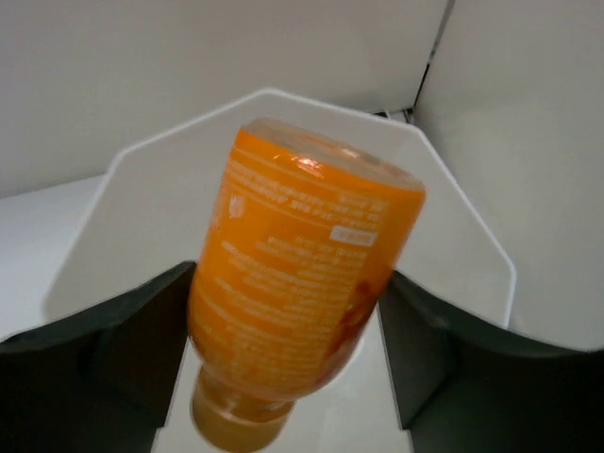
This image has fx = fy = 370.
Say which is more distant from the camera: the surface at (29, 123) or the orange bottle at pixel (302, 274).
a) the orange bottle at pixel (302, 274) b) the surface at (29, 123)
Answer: b)
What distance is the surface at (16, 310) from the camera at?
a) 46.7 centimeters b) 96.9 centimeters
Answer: a)
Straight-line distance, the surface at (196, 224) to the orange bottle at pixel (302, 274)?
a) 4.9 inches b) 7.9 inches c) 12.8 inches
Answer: b)
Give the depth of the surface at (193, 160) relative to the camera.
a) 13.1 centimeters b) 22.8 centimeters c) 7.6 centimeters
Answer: b)
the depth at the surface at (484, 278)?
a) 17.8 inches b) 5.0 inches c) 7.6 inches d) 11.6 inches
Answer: c)
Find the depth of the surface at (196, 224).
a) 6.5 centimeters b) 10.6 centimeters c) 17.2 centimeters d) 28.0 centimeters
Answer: d)
